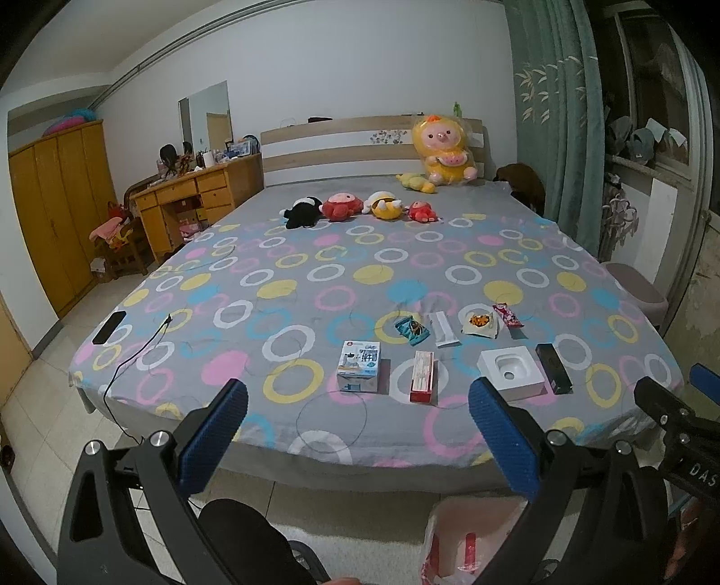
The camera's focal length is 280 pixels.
(1) How far does the camera sit from pixel <145, 229>?
[A] 76.7 inches [B] 40.3 inches
Solution: A
(2) What's the straight distance from pixel <412, 375> over to pixel <339, 249>?
[A] 11.3 inches [B] 22.6 inches
Solution: B
(3) Does pixel <462, 458> or pixel <166, 209> sit farther from the camera?
[A] pixel <166, 209> [B] pixel <462, 458>
Solution: A
(4) Find the distance between pixel <412, 375> and the camera.
[A] 18.0 inches [B] 4.5 inches [C] 9.0 inches
Solution: A
(5) Work out how much farther pixel <315, 75> lies from the camera than pixel <226, 243> does.
[A] 40.9 inches [B] 14.6 inches [C] 20.6 inches [D] 29.0 inches
Solution: C
(6) how far apart pixel <315, 75> and pixel <462, 458>
[A] 96.7 inches [B] 45.0 inches
Solution: A
(7) How far from the camera would you say pixel <339, 249> is?
[A] 134.4 inches [B] 36.2 inches [C] 69.8 inches [D] 18.8 inches
Solution: B
